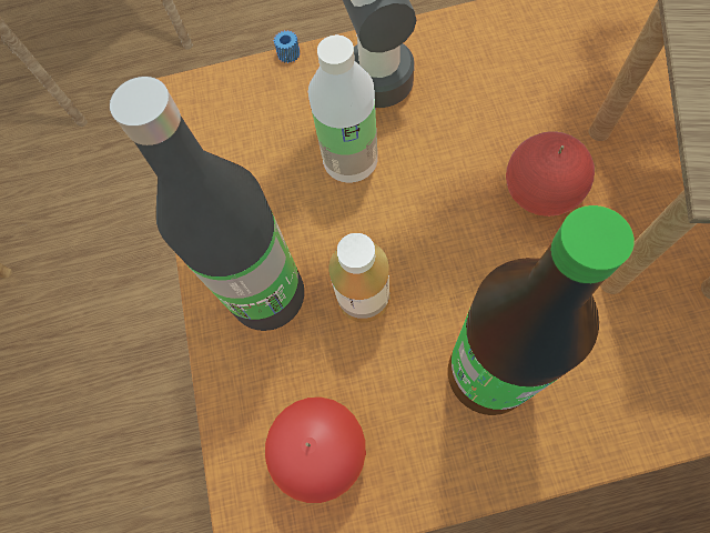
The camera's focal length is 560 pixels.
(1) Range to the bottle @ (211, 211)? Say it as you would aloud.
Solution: three hundred fifty-one millimetres
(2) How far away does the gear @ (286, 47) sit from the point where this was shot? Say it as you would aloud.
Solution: six hundred forty-seven millimetres
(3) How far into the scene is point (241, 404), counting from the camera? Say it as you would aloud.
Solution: five hundred twenty-three millimetres
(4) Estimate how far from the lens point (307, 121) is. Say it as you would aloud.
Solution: six hundred thirty-five millimetres
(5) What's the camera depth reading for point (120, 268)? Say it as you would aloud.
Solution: one thousand four hundred fifteen millimetres
